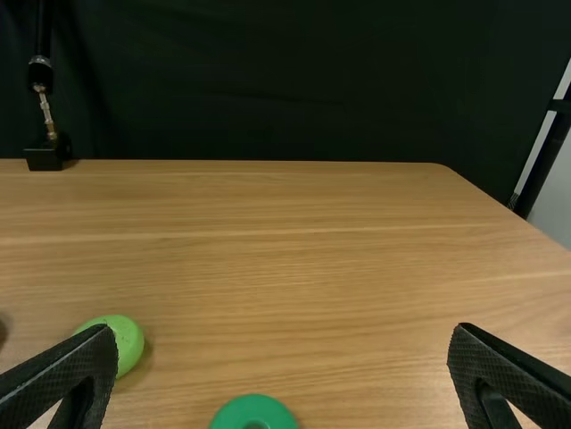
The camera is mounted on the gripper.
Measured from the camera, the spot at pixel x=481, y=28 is 25.7 inches away.
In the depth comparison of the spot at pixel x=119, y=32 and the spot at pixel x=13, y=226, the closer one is the spot at pixel x=13, y=226.
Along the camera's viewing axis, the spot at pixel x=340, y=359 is 10.9 inches out.
